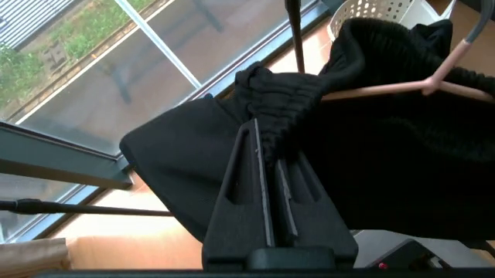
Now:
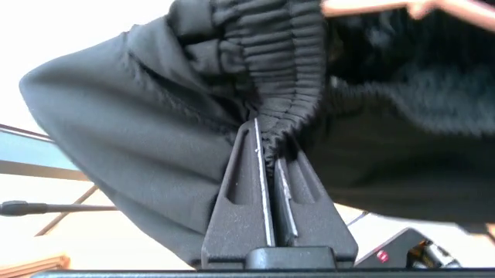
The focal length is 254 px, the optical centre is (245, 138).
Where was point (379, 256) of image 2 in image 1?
[380, 267]
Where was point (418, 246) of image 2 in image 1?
[420, 259]
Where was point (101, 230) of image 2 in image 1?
[103, 233]
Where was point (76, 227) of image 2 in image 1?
[78, 230]
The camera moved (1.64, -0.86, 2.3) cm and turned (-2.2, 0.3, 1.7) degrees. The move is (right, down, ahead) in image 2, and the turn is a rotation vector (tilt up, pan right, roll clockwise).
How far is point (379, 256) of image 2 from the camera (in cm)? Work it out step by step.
In image 1: (380, 267)
Lens distortion: small
With the camera's turn undone = (380, 267) rotated by (2.2, -0.3, -1.7) degrees = (379, 251)
Shift in y = 251 − 256 = -5 px, too small to triangulate
Depth by eye ≈ 77.1 cm
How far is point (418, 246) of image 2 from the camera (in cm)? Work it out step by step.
In image 1: (420, 259)
Lens distortion: small
With the camera's turn undone = (420, 259) rotated by (2.2, -0.3, -1.7) degrees = (418, 242)
Shift in y = 242 − 246 = -4 px, too small to triangulate
Depth by eye ≈ 76.3 cm
